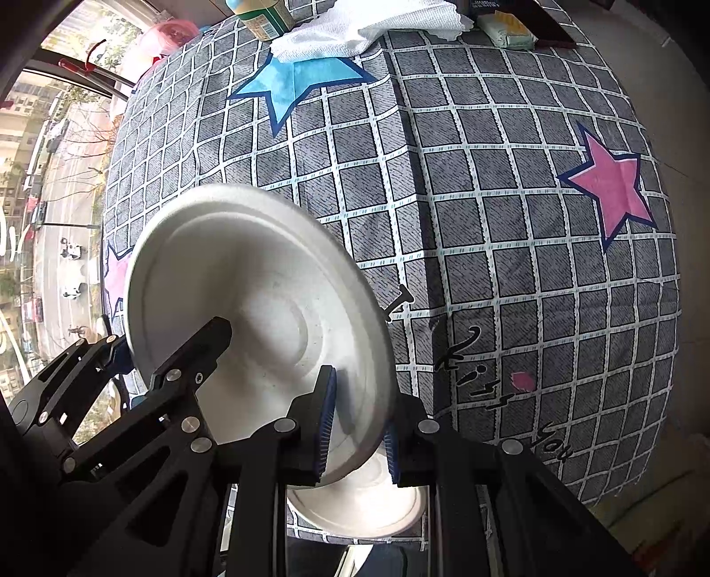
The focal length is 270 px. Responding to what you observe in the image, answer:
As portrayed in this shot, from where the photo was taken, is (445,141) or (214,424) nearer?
(214,424)

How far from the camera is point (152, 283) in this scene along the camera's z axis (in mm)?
127

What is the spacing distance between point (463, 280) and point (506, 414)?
156 mm

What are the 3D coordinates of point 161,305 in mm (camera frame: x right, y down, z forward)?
(-118, 1, 134)

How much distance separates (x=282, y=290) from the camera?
13.9cm

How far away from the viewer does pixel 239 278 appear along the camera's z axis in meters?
0.141

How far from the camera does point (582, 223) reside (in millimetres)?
213

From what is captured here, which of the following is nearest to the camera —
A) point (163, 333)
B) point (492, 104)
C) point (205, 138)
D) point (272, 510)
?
point (272, 510)

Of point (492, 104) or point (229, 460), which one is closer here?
point (229, 460)

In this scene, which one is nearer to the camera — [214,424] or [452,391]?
[214,424]

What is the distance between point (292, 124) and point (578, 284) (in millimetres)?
371

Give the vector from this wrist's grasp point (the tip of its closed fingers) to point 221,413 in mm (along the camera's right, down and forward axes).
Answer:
(-85, 30, 14)

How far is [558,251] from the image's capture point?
0.225 m

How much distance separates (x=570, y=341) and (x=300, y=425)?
0.287m

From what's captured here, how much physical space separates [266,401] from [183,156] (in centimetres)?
40.5

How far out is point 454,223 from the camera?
0.248 metres

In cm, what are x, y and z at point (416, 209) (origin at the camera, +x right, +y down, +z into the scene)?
(5.5, -9.1, 25.1)

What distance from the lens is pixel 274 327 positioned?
146 mm

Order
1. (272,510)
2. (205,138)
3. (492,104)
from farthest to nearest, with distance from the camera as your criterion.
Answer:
(205,138) → (492,104) → (272,510)

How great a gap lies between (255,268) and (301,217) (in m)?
0.062

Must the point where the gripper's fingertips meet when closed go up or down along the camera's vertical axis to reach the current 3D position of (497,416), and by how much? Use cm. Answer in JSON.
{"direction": "down", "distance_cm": 8.7}

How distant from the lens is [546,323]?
0.236 meters

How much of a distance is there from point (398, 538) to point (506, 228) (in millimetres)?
398

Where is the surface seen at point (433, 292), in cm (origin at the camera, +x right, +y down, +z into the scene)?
(7.1, -1.1, 25.7)

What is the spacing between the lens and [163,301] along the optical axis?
13.4cm

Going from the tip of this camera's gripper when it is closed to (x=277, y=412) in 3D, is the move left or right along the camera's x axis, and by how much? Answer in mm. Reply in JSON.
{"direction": "left", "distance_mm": 48}

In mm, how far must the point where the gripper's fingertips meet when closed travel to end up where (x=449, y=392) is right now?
171
